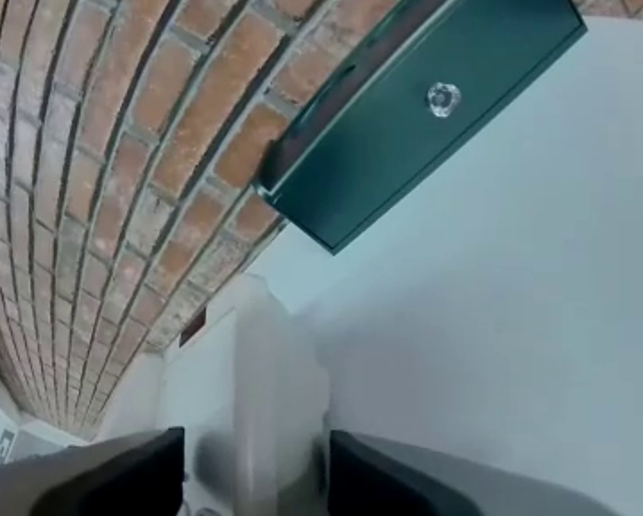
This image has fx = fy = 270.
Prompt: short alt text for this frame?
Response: Gripper near a green drawer with a clear knob

Prompt: I want to know how far the green box at (416, 92) is from the camera. Measure in inches. Just the number.
Response: 5.9

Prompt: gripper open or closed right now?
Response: Open, fingers apart

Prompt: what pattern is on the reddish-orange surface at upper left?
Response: Brick pattern with grey mortar lines

